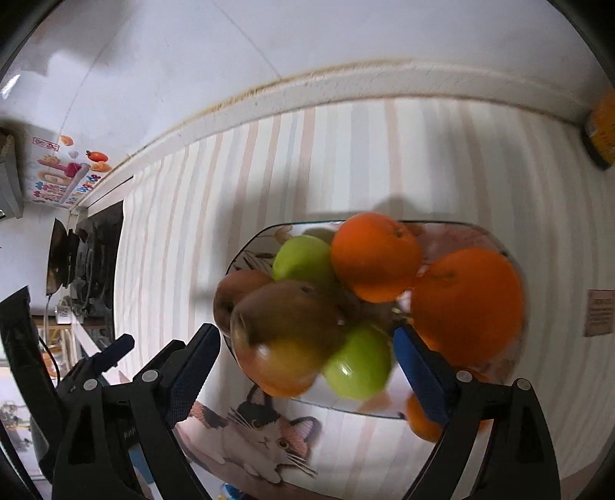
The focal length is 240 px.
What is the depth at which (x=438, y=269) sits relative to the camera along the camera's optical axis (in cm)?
12.4

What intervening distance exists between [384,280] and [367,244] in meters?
0.024

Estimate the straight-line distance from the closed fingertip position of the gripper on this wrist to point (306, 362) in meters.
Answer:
0.022

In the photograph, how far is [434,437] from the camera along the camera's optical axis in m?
0.102

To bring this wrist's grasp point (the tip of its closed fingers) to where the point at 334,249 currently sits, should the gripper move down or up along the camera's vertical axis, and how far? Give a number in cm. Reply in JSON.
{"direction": "up", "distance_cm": 4.4}

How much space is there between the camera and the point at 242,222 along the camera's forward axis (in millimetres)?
262

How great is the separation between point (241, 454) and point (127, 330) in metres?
0.325

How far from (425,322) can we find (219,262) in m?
0.229

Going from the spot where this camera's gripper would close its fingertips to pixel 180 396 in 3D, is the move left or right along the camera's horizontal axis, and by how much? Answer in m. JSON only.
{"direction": "left", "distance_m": 0.047}

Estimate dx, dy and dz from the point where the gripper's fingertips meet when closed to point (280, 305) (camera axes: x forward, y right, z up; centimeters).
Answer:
(-1.2, -1.4, 1.5)

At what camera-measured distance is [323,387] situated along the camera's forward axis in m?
0.189

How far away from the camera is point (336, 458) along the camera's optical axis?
18.7 cm

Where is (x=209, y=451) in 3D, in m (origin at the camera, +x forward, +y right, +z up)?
(0.255, -0.149, -0.292)

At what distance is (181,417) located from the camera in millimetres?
66

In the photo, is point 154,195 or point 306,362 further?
point 154,195

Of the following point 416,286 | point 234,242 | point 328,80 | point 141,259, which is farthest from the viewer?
point 141,259

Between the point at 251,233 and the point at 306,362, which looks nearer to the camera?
the point at 306,362

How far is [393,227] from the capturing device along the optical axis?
13.9 centimetres

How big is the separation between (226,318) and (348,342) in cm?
9.1

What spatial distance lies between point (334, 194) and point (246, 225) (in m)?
0.104

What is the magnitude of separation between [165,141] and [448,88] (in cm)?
41.4

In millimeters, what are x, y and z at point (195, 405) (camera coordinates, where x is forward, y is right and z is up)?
(270, -159, -208)

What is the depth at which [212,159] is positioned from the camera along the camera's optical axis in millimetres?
299

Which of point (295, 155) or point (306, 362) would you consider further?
point (295, 155)

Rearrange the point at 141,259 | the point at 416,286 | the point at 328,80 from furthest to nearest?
the point at 141,259 → the point at 328,80 → the point at 416,286

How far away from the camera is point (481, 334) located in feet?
0.320

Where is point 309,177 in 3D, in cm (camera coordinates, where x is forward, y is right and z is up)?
(23.4, 0.3, 8.5)
